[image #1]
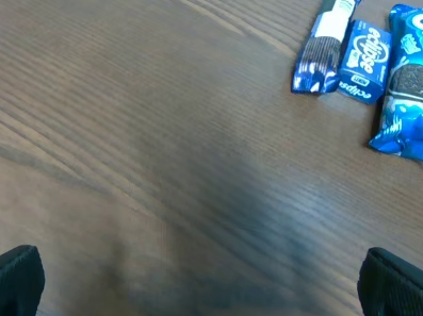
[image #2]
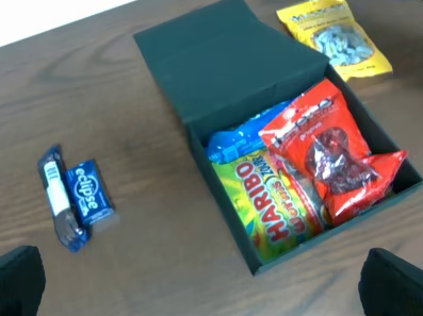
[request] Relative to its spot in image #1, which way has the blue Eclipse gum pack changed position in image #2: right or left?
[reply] left
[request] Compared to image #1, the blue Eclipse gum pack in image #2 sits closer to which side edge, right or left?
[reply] left
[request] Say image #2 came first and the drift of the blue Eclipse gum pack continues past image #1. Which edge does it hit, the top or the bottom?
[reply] the top
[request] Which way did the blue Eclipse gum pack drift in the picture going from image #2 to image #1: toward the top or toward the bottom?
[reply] toward the top
